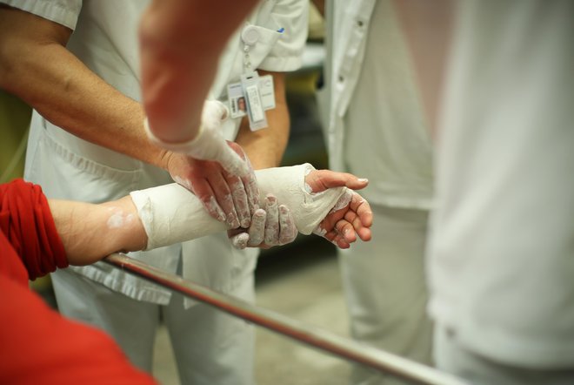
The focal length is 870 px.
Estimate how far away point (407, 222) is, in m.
1.531
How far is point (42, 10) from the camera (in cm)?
109.5
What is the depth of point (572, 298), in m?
0.798
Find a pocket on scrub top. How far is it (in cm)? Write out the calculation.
Position in the image: (77, 174)
Edge pixels: (31, 160), (136, 189)
Size in the image = sqrt((136 - 31)**2 + (189 - 160)**2) = 109 px
True size ~ 15.4 cm
Distance from the camera = focal length * true size / size in the image = 870 * 15.4 / 109 = 122.9 cm
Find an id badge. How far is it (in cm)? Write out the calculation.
Position in the image: (252, 98)
Edge pixels: (251, 130), (253, 72)
Size in the image = sqrt((253 - 251)**2 + (130 - 72)**2) = 58 px
True size ~ 8.4 cm
Distance from the camera = focal length * true size / size in the image = 870 * 8.4 / 58 = 126.0 cm
